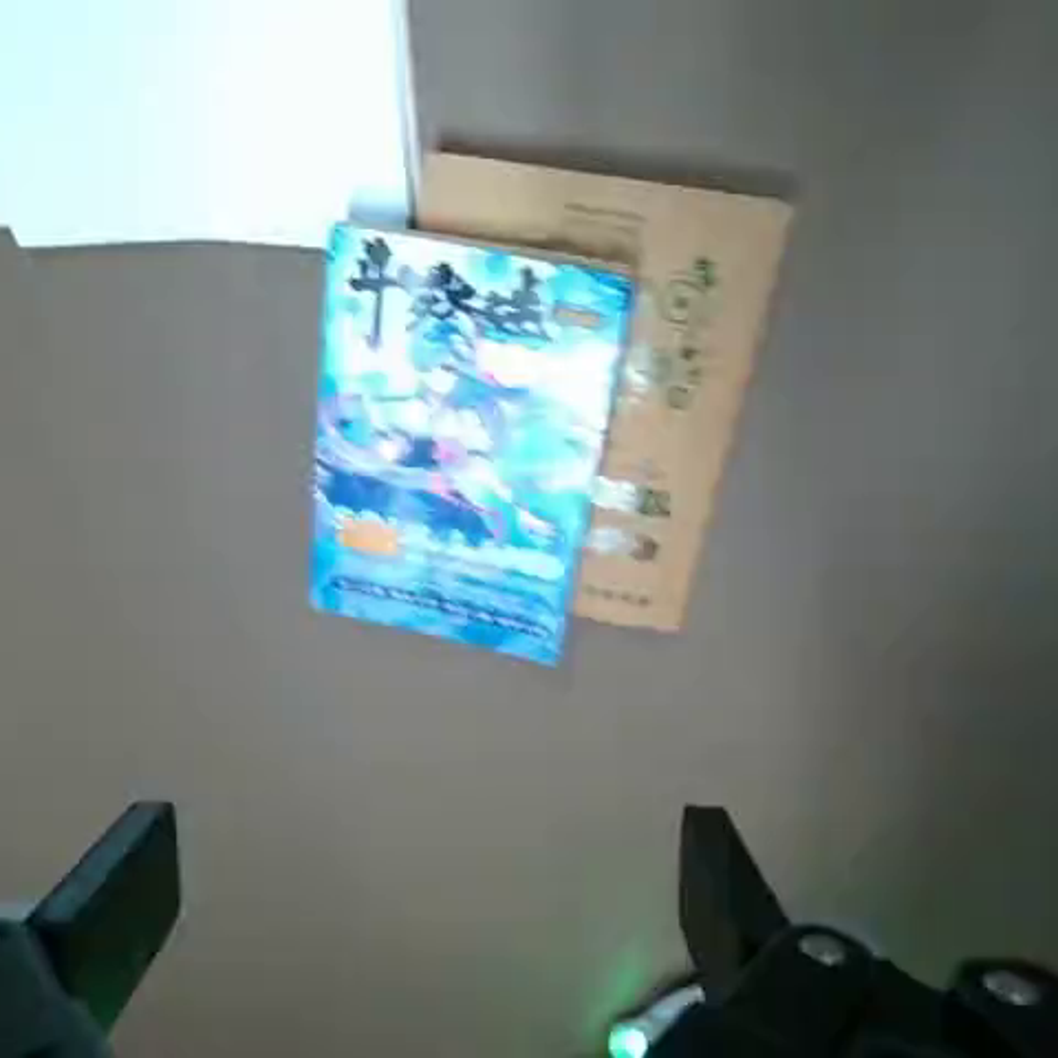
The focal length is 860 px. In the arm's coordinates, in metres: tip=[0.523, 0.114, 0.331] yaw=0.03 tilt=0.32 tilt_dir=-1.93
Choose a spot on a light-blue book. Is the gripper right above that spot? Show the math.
Light-blue book: pixel (466, 441)
Going straight down, the gripper lands at: (544, 408)
Gap right in the image: about -0.039 m
Gap up in the image: about -0.020 m
Image right, in the arm's axes = (cos(yaw), sin(yaw)) = (cos(0.03), sin(0.03)) = (1.000, 0.030)
Image up, in the arm's axes = (-sin(yaw), cos(yaw)) = (-0.030, 1.000)
Move = gap right * image right + gap up * image up = -0.039 * (1.000, 0.030) + (-0.020) * (-0.030, 1.000) = (-0.038, -0.021) m
New position = tip + move = (0.523, 0.114) + (-0.038, -0.021) = (0.485, 0.093) m
Length of the move = sqrt((-0.038)^2 + (-0.021)^2) = 0.043 m
Lined up (within 0.02 m)? 0.043 >= 0.02, so no
